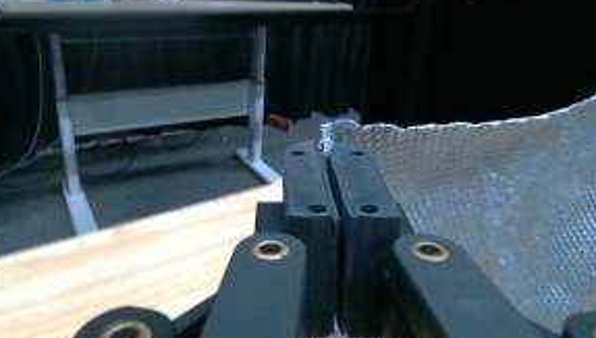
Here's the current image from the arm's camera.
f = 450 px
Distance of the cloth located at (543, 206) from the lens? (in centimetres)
The cloth located at (543, 206) sits about 20.4 centimetres away.
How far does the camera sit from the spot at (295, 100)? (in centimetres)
The depth is 246.7 centimetres.
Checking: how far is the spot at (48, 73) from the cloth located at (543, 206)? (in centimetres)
Around 186.8 centimetres, point to point.
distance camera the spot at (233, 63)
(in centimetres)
Roughly 213.6 centimetres from the viewpoint.
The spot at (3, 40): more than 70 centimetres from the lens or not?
yes
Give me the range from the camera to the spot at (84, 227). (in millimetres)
Maybe 1408 millimetres.
